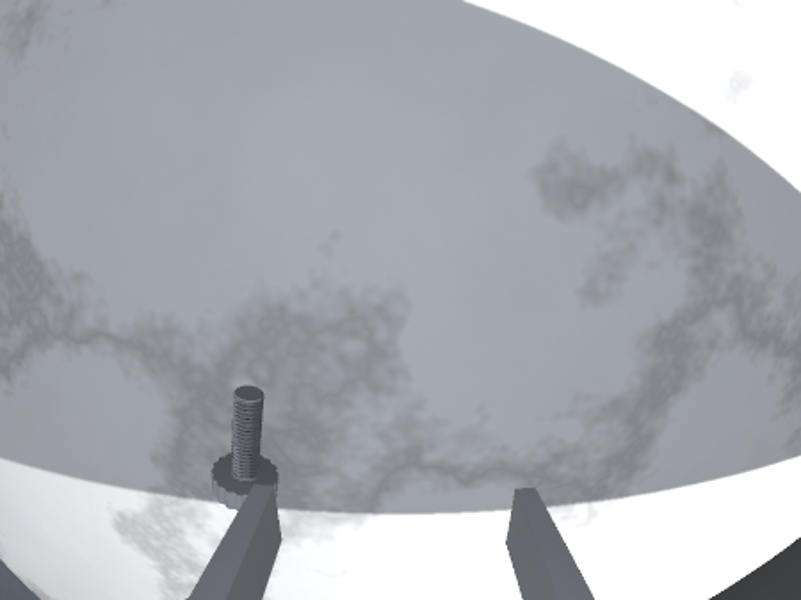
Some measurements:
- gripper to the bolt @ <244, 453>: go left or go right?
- Left.
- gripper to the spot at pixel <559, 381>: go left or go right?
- Right.
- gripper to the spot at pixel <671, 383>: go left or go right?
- Right.
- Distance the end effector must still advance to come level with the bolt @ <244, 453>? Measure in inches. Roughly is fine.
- 2in.
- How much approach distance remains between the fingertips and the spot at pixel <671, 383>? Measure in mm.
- 63mm.
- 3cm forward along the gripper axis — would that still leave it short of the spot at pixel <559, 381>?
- Yes.
